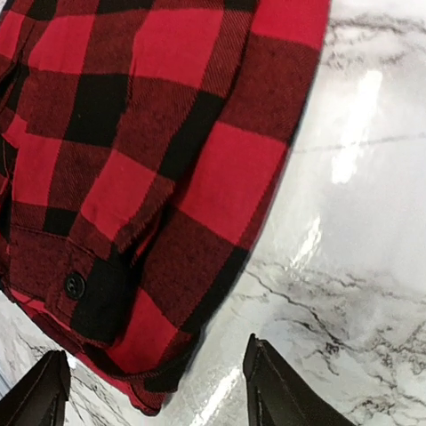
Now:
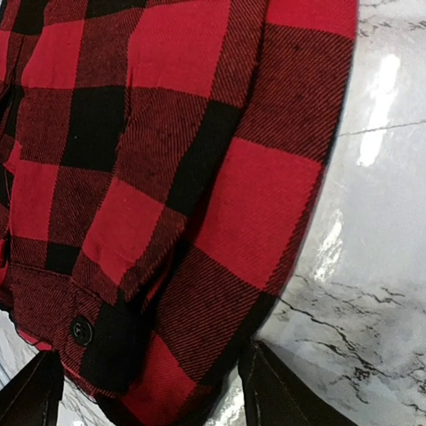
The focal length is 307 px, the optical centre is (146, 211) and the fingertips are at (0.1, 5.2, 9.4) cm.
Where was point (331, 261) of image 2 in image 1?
[304, 252]
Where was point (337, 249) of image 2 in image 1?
[308, 241]
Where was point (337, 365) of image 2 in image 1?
[310, 340]
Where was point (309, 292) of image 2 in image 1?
[285, 277]
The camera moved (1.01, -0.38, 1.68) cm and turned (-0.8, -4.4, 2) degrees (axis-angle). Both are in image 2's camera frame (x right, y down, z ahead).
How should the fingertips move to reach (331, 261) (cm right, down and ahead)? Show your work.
In image 1: (304, 252)
Lens distortion: too large to triangulate
Depth by eye ≈ 7.9 cm
Right of the camera ≈ 5.5 cm
Down from the camera ≈ 1.5 cm
Offset = (right, down, depth) - fingertips = (5.5, 1.5, 7.9) - (0.1, 5.2, 9.4) = (5.4, -3.7, -1.5) cm
Is that point where the fingertips would close? no
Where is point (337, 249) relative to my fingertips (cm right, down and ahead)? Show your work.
In image 1: (308, 241)
Lens distortion: too large to triangulate
Depth by eye ≈ 7.8 cm
Right of the camera ≈ 5.6 cm
Down from the camera ≈ 1.1 cm
Offset = (right, down, depth) - fingertips = (5.6, 1.1, 7.8) - (0.1, 5.2, 9.4) = (5.5, -4.1, -1.6) cm
Is that point where the fingertips would close? no
